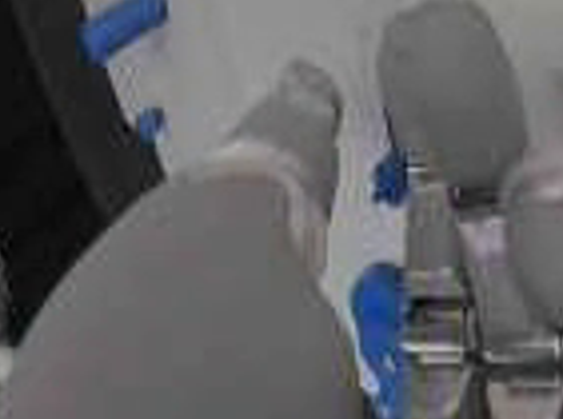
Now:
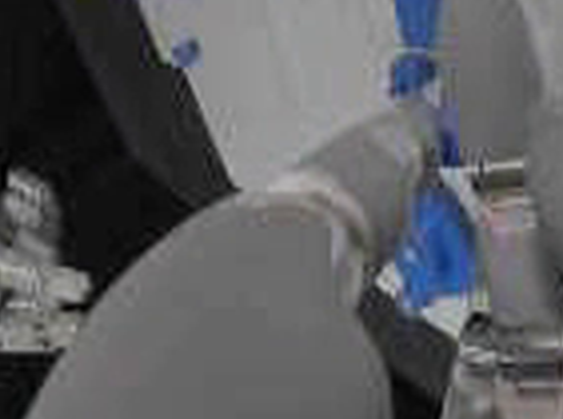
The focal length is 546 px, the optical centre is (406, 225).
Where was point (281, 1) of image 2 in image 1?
[254, 80]
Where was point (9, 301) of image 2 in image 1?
out of view
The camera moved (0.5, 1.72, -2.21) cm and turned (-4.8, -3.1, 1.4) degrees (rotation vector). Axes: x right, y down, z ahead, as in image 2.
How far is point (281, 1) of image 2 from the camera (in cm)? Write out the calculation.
Same point in image 1: (254, 80)
Lens distortion: too large to triangulate
Depth by eye ~ 24.1 cm
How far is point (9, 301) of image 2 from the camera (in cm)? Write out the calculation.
Same point in image 1: out of view, so can't triangulate
Depth by eye ~ 32.8 cm
